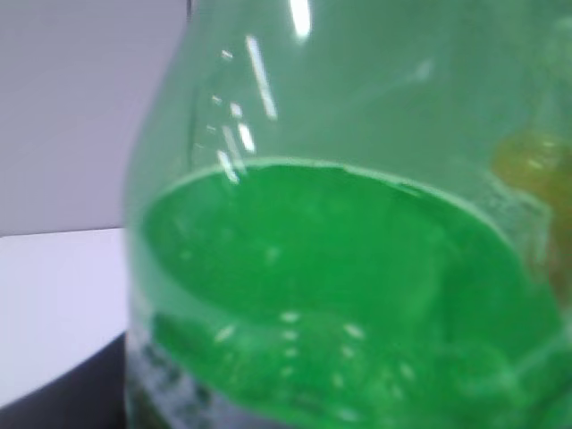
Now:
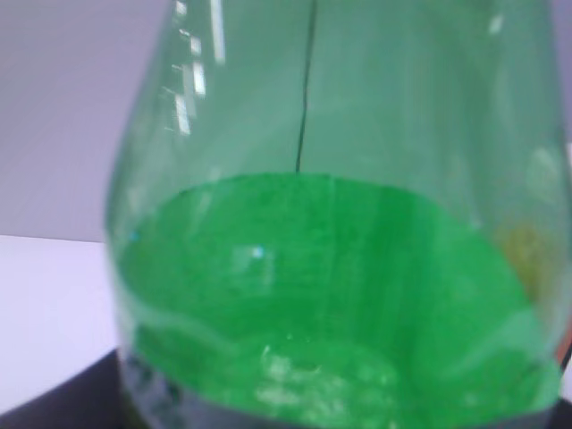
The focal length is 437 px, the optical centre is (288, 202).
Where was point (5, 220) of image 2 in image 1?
out of view
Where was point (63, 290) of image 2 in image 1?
out of view
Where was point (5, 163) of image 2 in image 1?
out of view
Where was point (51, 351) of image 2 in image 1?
out of view
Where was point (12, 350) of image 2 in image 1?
out of view
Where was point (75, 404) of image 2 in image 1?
on the gripper
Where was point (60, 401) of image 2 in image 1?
on the gripper
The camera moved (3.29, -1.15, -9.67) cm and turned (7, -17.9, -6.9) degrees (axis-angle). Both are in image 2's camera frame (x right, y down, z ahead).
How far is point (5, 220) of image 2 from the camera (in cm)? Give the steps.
In image 1: out of view, so can't triangulate
Depth by eye ≈ 41.8 cm
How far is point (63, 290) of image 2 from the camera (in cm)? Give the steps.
In image 1: out of view, so can't triangulate
Depth by eye ≈ 36.0 cm
